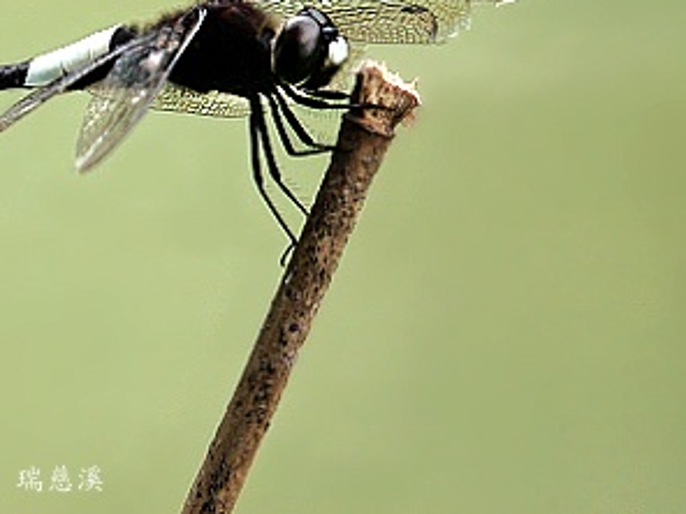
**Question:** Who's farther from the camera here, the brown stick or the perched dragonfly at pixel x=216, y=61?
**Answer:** the perched dragonfly

